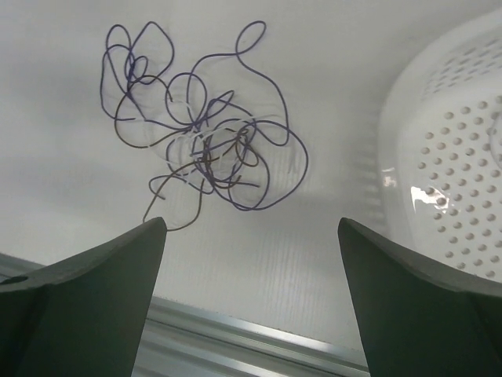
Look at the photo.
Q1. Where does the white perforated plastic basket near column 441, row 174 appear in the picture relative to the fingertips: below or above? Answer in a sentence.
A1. The white perforated plastic basket near column 441, row 174 appears above the fingertips in the picture.

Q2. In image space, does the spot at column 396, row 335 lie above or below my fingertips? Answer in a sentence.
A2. The spot at column 396, row 335 appears below the fingertips in the picture.

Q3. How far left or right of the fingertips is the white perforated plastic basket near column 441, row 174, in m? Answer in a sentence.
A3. For the fingers to line up with the white perforated plastic basket, the hand should shift 0.153 m to the right.

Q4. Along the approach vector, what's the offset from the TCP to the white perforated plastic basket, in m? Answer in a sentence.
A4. The axial distance from the jaws to the white perforated plastic basket is 0.083 m.

